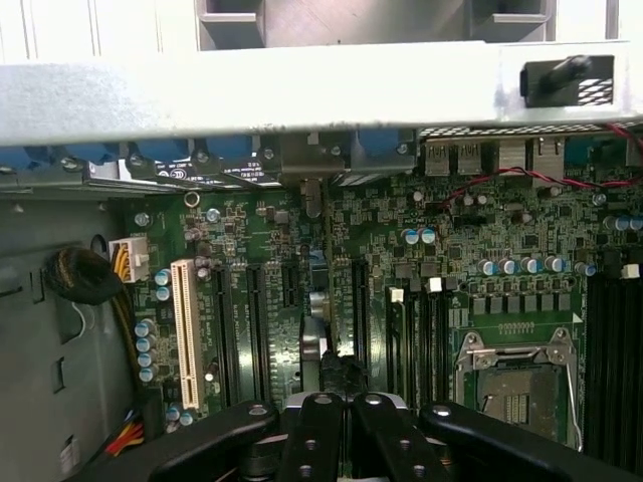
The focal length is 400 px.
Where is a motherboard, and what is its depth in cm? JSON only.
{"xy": [452, 291], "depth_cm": 22.8}
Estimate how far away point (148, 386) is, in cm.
23.8
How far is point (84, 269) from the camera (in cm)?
18.2
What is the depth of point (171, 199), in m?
0.229
